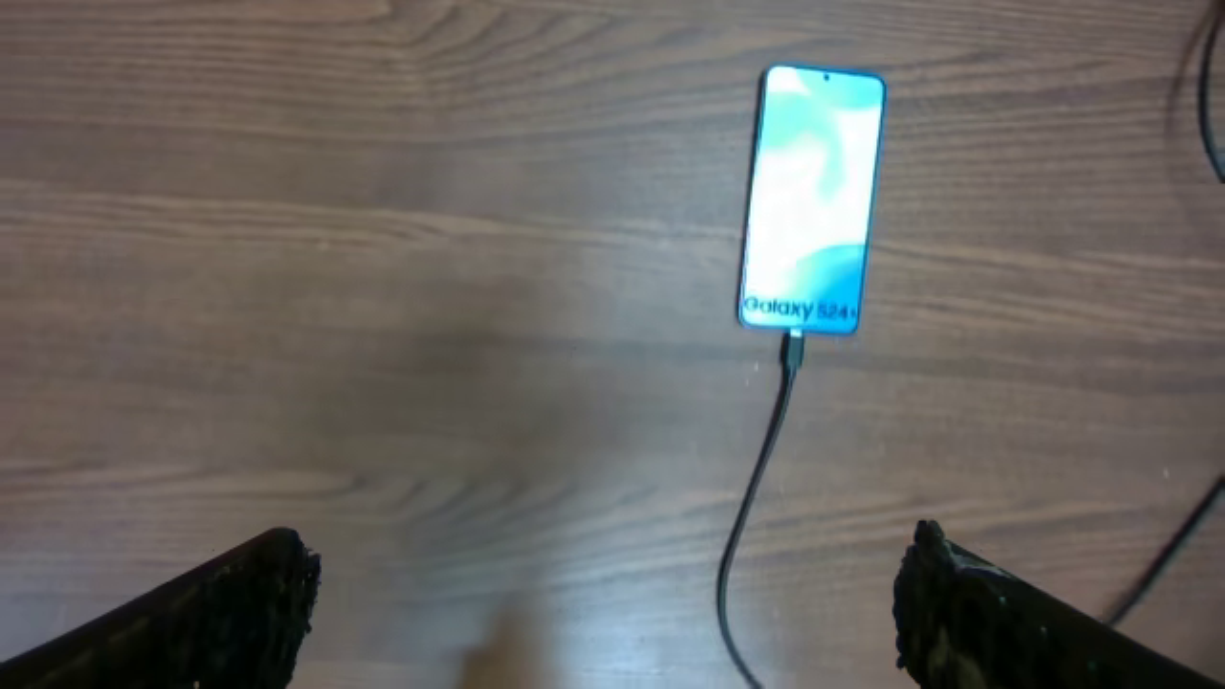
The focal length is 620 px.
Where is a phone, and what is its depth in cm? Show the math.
Pixel: (824, 104)
Edges: (796, 330), (826, 69)
Span in pixels = sqrt((826 - 796)^2 + (330 - 69)^2) = 263 px
Actual span ≈ 15.6 cm
Depth = focal length * actual span / span in pixels = 620 * 15.6 / 263 = 36.8 cm
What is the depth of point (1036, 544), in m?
0.41
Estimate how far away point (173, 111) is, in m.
0.36
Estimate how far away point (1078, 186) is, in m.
0.39
